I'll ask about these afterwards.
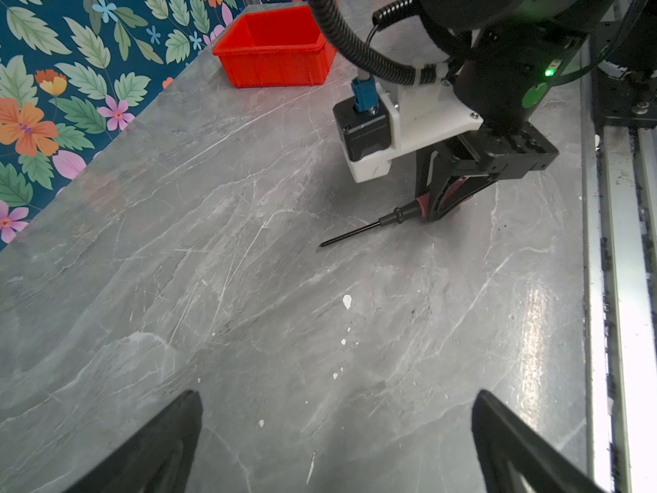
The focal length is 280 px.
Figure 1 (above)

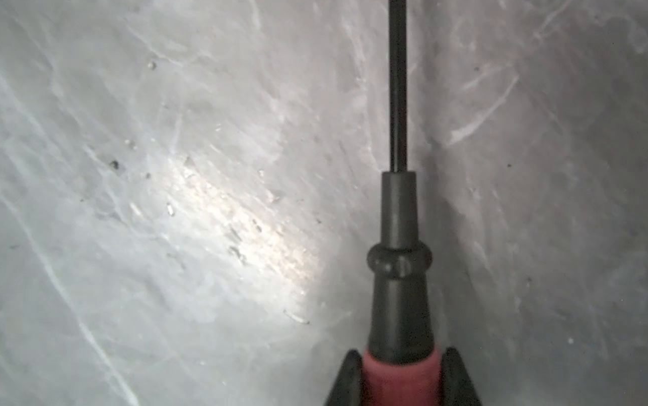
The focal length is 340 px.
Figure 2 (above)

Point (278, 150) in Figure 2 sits 0.107 m from the camera.
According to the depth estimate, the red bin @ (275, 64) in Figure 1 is 0.455 m from the camera.
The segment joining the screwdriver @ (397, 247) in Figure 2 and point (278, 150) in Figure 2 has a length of 0.047 m.
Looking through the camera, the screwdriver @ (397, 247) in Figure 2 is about 0.085 m away.
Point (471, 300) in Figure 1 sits 0.241 m from the camera.
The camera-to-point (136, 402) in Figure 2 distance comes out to 0.127 m.
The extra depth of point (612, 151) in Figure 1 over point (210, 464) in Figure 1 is 0.051 m.
